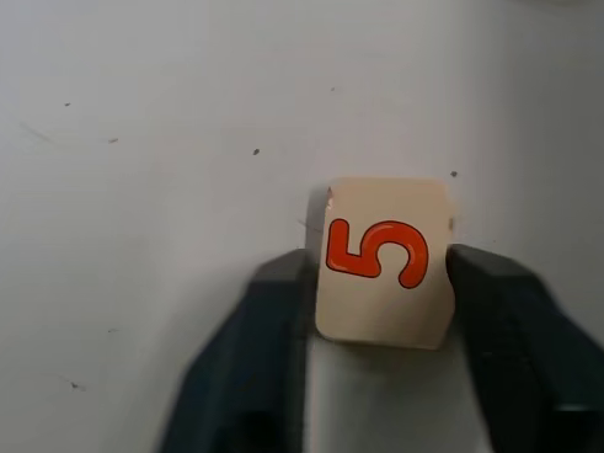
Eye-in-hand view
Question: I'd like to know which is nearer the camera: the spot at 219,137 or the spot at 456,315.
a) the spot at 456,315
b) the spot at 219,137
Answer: a)

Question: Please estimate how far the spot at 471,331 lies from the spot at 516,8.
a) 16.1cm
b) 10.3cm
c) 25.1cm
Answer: b)

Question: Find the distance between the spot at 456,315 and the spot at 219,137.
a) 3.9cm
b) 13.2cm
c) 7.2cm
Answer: c)

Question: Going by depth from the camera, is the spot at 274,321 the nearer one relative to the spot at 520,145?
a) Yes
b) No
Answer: a)

